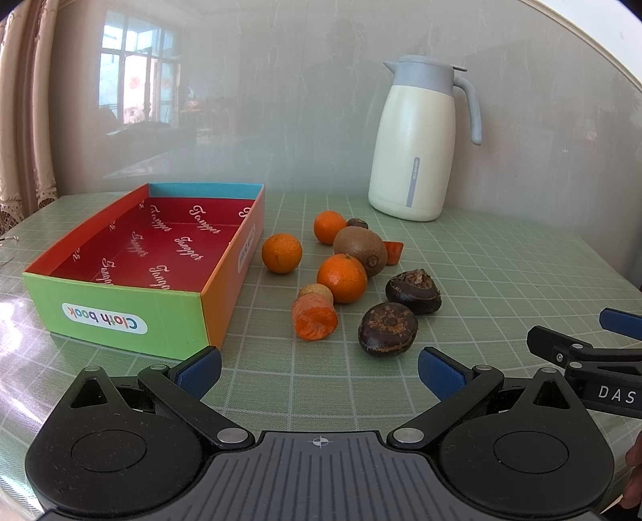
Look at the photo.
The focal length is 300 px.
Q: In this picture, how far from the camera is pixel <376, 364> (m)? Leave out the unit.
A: 0.196
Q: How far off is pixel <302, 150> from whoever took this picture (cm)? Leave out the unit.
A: 51.4
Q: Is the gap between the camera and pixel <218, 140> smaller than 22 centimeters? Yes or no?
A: No.
